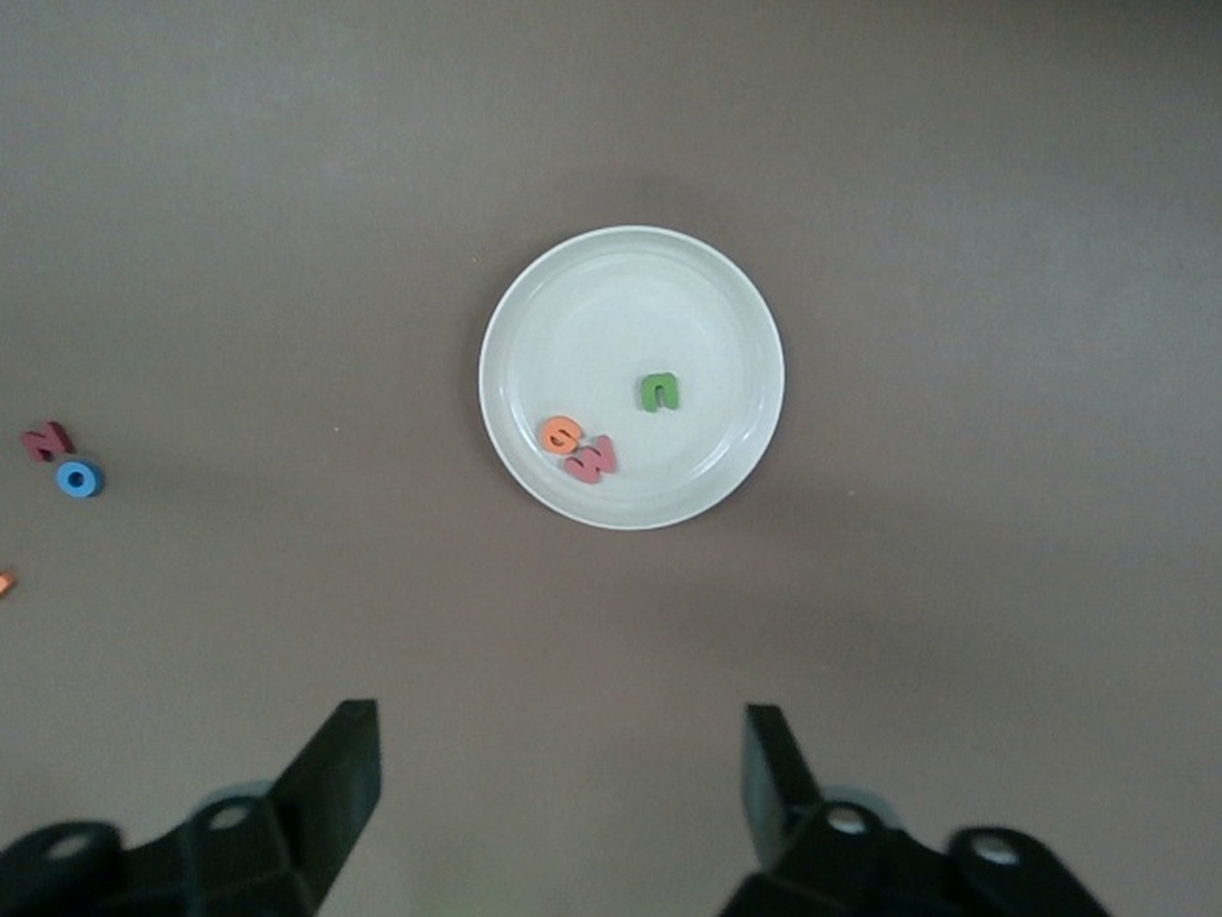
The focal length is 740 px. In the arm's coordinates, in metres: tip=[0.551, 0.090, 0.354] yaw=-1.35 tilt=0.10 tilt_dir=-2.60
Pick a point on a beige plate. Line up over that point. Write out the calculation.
Beige plate: pixel (716, 316)
Spot straight below the gripper: (577, 440)
Offset right in the image ≈ 0.093 m
Offset up in the image ≈ 0.082 m
Image right, in the arm's axes = (cos(yaw), sin(yaw)) = (cos(-1.35), sin(-1.35)) = (0.219, -0.976)
Image up, in the arm's axes = (-sin(yaw), cos(yaw)) = (0.976, 0.219)
Move = offset right * image right + offset up * image up = 0.093 * (0.219, -0.976) + 0.082 * (0.976, 0.219) = (0.100, -0.073) m
Goal = tip + move = (0.551, 0.090) + (0.100, -0.073) = (0.651, 0.017) m
Distance to move = sqrt(0.100^2 + (-0.073)^2) = 0.124 m
Lined up to begin with (within 0.02 m)? 0.124 >= 0.02, so no
